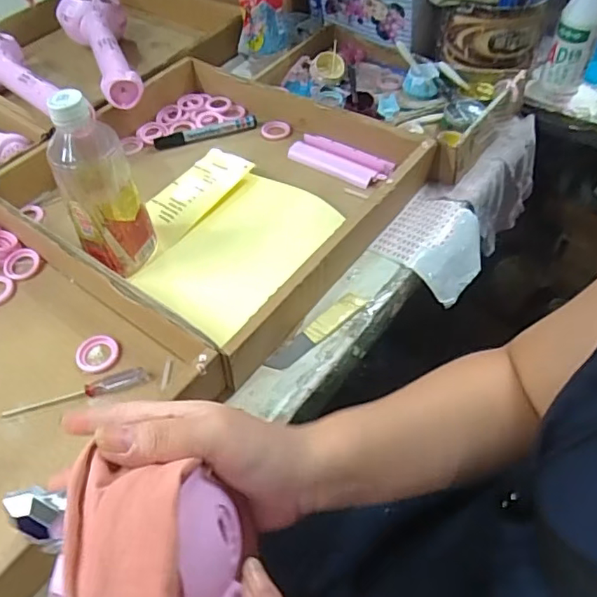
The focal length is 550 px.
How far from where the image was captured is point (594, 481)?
271 millimetres

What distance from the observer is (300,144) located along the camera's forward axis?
0.664 meters

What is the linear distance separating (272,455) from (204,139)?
0.494 m

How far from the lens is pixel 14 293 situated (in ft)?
1.743

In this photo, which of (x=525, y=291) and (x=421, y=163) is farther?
(x=525, y=291)

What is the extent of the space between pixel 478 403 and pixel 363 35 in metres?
0.600

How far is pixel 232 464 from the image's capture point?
0.905ft

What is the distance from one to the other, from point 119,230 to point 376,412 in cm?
29.4

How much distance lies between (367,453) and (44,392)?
0.951ft

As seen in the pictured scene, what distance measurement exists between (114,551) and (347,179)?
48.9 centimetres

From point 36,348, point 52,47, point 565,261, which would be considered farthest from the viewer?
point 565,261

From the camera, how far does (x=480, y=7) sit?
664mm

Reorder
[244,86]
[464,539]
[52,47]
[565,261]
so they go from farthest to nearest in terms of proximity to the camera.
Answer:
[565,261]
[52,47]
[244,86]
[464,539]

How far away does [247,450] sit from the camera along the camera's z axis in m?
0.280

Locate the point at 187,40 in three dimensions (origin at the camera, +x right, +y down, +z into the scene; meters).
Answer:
(-0.179, -0.415, 0.841)

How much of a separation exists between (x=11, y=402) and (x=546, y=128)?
0.712 metres

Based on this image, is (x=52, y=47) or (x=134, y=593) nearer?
(x=134, y=593)

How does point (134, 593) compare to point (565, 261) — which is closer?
point (134, 593)

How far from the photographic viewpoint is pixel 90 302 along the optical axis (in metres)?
0.526

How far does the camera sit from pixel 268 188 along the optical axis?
60.8cm

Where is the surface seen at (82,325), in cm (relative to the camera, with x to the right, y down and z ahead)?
(-20.7, 2.5, 51.0)

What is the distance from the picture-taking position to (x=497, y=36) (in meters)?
0.682

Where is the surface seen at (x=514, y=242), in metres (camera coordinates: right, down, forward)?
(0.366, -0.098, 0.970)
